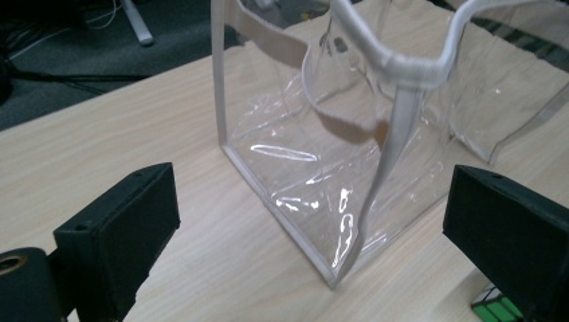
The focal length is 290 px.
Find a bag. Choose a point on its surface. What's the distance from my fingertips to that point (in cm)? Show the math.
Where the fingertips would meet: pixel (309, 180), depth ~ 11.4 cm
Bag: pixel (364, 102), depth ~ 39.9 cm
Forward = object depth - fingertip depth = 39.9 - 11.4 = 28.5 cm
Right of the fingertips ~ 10.0 cm
Down from the fingertips ~ -8.8 cm
Distance = sqrt(forward**2 + right**2 + down**2) = sqrt(28.5**2 + 10.0**2 + (-8.8)**2) = 31.5 cm
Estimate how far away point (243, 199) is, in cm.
30.9
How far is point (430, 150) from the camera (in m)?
0.352
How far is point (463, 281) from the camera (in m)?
0.264
